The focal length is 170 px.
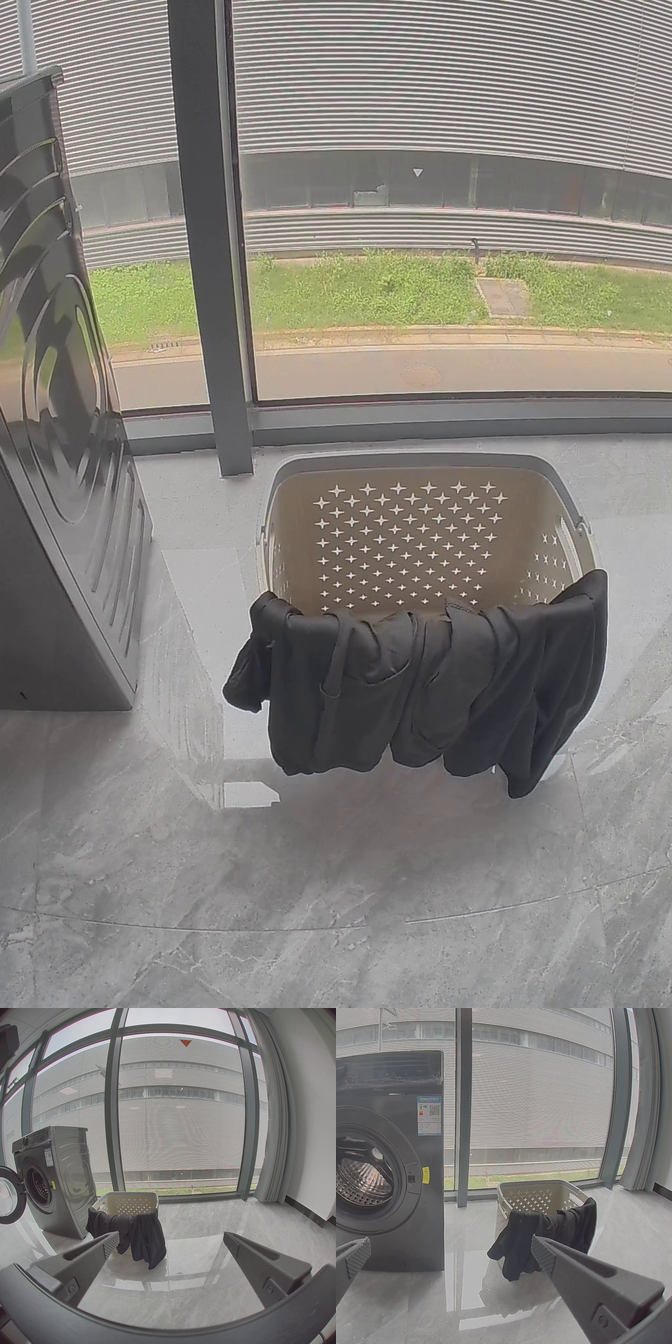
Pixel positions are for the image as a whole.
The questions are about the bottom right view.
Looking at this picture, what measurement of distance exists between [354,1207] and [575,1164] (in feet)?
5.52

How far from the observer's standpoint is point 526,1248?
23.05 inches

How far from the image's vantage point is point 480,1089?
1.02m

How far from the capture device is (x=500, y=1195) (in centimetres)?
69.6

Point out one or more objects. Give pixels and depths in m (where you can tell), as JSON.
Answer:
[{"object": "basket", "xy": [537, 1198], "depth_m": 0.889}, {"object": "clothes", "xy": [543, 1234]}]

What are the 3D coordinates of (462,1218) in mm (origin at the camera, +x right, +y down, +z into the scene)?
(-249, 271, 1058)

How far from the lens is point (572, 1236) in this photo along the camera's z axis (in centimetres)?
63.2

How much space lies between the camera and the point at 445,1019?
761 millimetres

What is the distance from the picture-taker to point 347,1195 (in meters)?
0.43

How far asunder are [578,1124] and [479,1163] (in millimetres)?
926

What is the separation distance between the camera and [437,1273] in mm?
664

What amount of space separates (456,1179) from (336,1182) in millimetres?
762

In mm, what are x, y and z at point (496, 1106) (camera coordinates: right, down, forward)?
(-37, -467, 1114)

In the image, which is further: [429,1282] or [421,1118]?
[429,1282]

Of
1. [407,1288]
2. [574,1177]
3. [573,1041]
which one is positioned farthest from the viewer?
[574,1177]

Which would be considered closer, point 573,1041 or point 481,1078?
point 481,1078

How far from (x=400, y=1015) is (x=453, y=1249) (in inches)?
55.33

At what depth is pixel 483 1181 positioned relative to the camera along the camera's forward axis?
4.304 feet
